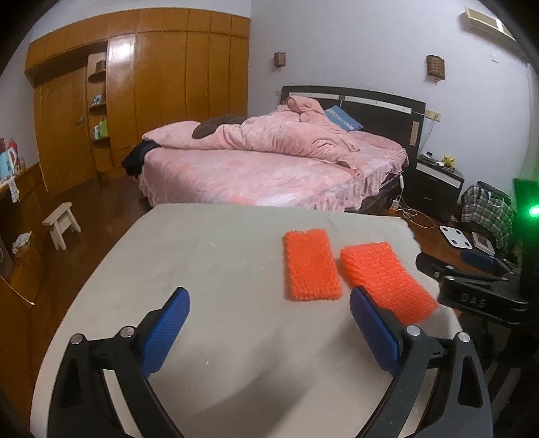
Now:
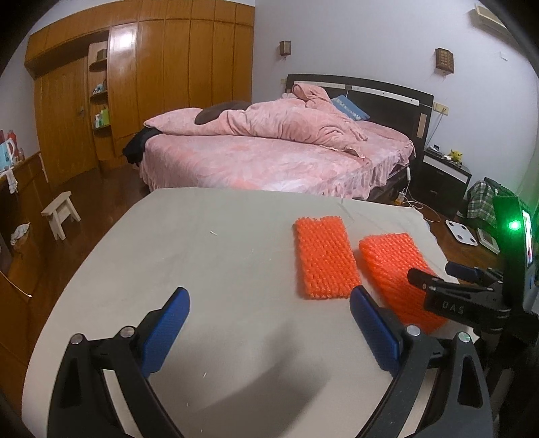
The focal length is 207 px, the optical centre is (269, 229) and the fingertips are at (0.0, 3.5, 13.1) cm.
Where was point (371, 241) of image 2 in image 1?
[350, 250]
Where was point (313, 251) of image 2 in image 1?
[299, 260]
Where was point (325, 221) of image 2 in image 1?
[310, 233]
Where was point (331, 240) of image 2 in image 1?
[316, 250]
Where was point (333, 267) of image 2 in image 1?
[316, 273]
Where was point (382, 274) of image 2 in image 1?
[360, 279]
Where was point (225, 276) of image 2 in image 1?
[221, 282]
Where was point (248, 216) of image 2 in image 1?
[242, 230]
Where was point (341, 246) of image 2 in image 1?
[324, 255]
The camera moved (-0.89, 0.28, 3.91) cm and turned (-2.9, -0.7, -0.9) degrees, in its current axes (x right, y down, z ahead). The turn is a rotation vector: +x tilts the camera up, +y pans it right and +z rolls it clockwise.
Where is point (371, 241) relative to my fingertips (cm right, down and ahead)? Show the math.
Same point in image 1: (350, 250)
Lens distortion: too large to triangulate
Depth by eye ~ 23.6 cm
Right of the camera ~ 12.6 cm
Down from the camera ~ 1.5 cm
Offset = (right, down, depth) - fingertips = (12.6, 1.5, 23.6) - (0.0, 3.5, 13.1) = (12.6, -2.0, 10.5) cm
Is that point where the fingertips would close? no
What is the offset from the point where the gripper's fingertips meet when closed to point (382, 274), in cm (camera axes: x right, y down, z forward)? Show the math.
Same point in image 1: (360, 279)
Lens distortion: too large to triangulate
Depth by eye ~ 20.4 cm
Right of the camera ~ 12.7 cm
Down from the camera ~ 5.1 cm
Offset = (right, down, depth) - fingertips = (12.7, 5.1, 20.4) - (0.0, 3.5, 13.1) = (12.7, 1.6, 7.3) cm
Is that point where the fingertips would close? no
